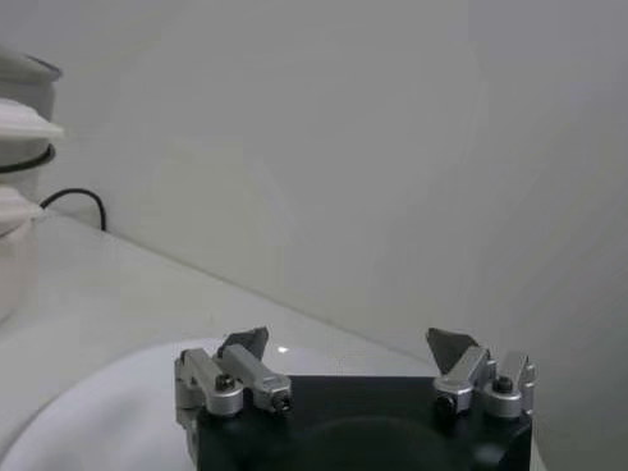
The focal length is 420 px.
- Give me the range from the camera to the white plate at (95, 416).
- Measured from the camera, the white plate at (95, 416) is 28.9 cm away.
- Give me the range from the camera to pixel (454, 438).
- Measured from the camera, pixel (454, 438) is 13.0 cm away.
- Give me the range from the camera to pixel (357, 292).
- Measured from the camera, pixel (357, 292) is 54.5 cm away.
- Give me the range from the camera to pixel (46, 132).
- Measured from the camera, pixel (46, 132) is 27.9 cm away.
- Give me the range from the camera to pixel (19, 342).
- Measured from the camera, pixel (19, 342) is 36.4 cm away.
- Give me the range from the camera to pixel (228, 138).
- Measured from the camera, pixel (228, 138) is 55.5 cm away.
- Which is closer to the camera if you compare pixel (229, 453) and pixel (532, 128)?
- Checking pixel (229, 453) against pixel (532, 128), the one with less depth is pixel (229, 453).
